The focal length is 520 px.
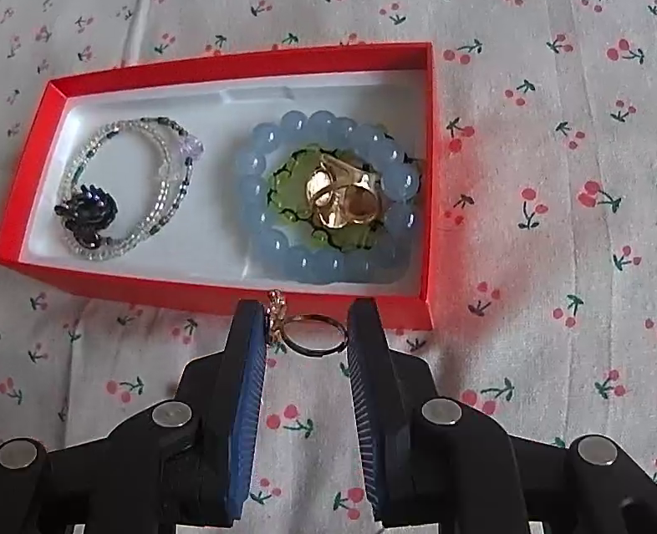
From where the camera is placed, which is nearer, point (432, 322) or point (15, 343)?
point (432, 322)

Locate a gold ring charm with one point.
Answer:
[313, 336]

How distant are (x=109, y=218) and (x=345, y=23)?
14.6 centimetres

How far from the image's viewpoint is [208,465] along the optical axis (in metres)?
0.075

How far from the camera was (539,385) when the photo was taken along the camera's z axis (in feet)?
0.571

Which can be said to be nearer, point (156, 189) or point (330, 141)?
point (330, 141)

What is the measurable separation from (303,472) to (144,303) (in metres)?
0.102

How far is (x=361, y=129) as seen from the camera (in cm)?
16.9

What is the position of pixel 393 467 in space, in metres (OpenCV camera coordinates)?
(0.010, 0.032, 0.076)

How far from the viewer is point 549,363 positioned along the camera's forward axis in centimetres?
17.5

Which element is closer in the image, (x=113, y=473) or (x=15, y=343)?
(x=113, y=473)

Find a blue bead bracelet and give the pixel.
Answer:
(332, 196)

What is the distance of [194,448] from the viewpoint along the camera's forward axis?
0.078 meters

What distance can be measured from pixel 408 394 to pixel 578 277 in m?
0.120

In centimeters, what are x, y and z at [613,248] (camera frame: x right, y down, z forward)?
(11.0, -0.3, 17.6)

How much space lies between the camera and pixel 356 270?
16.7 cm

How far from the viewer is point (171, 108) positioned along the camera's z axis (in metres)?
0.208

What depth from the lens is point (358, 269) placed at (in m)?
0.167

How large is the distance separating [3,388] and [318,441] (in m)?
0.172
